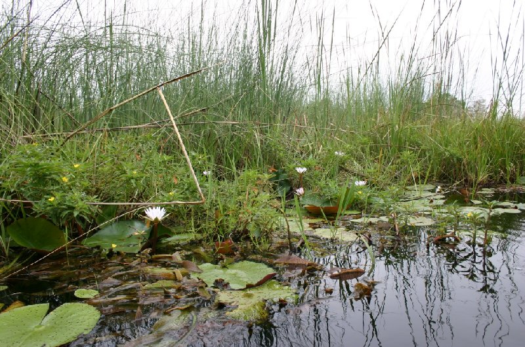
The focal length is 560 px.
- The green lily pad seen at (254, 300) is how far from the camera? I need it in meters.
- 1.810 meters
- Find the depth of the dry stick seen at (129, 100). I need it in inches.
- 85.1 inches
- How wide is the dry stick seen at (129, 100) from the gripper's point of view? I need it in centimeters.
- 1.1 centimeters
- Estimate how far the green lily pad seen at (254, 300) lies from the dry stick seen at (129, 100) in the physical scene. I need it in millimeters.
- 922 millimeters
